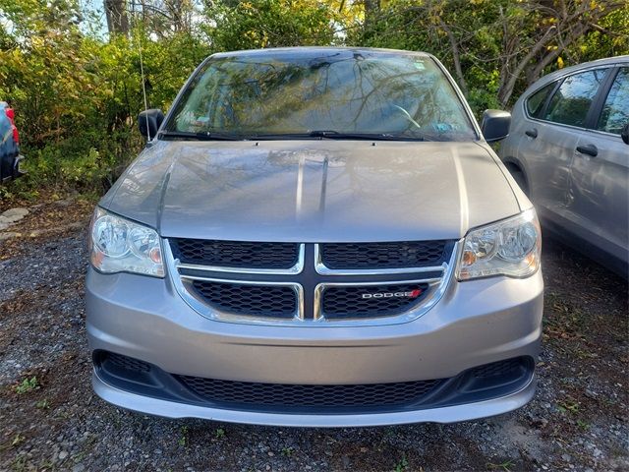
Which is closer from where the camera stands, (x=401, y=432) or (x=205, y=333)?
(x=205, y=333)

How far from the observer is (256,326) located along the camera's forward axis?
1828 mm

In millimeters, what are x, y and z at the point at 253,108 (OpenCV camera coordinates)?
(-368, -763, 3012)

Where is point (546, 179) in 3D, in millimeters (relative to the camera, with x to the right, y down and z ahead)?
(1851, -450, 4004)

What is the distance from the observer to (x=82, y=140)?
22.3 feet

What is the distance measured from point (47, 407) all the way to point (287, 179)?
1622 millimetres

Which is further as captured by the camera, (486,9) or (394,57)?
(486,9)

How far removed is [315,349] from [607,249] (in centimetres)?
243

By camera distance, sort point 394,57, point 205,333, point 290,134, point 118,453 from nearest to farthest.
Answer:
point 205,333, point 118,453, point 290,134, point 394,57

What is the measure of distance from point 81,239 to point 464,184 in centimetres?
382

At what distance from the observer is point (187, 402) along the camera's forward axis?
1948 millimetres

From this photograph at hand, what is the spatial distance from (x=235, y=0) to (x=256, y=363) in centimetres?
751

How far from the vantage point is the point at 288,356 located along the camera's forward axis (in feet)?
5.96

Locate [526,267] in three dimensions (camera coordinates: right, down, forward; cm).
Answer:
(85, 13, 201)

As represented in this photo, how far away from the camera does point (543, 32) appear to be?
6844mm

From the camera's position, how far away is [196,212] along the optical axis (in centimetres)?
200

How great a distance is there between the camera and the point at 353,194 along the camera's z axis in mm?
2080

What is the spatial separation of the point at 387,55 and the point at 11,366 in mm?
2989

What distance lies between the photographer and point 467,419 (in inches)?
74.6

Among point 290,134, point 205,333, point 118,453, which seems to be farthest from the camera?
point 290,134

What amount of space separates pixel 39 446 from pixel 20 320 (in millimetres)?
1357

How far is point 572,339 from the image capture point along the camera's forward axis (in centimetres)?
310

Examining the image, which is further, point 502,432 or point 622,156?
point 622,156
